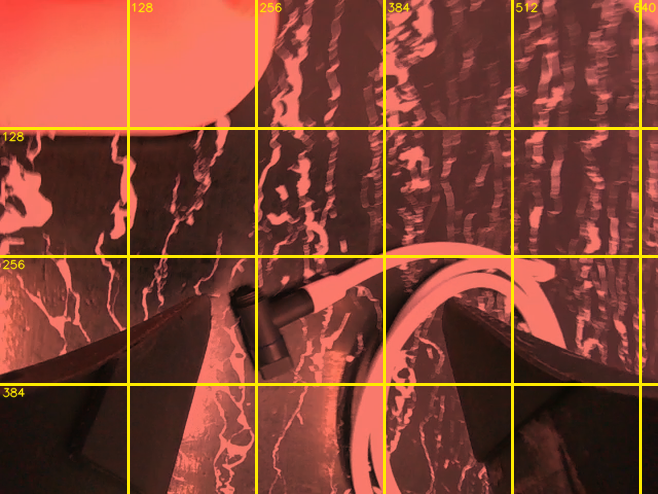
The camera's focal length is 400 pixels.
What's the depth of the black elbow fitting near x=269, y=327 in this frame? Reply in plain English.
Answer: 28.5 centimeters.
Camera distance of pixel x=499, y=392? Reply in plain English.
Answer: The camera is 10.0 centimeters from pixel x=499, y=392.
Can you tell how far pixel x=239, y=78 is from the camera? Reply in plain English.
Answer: The depth is 27.2 centimeters.
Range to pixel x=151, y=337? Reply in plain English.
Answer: 10.0 centimeters, roughly.
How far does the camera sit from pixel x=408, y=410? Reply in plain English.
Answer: About 37.2 centimeters from the camera.
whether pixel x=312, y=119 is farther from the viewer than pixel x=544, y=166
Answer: No
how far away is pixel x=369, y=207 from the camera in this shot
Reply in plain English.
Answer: The depth is 35.5 centimeters.
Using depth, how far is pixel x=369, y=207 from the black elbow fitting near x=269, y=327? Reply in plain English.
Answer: Around 14.0 centimeters, point to point.
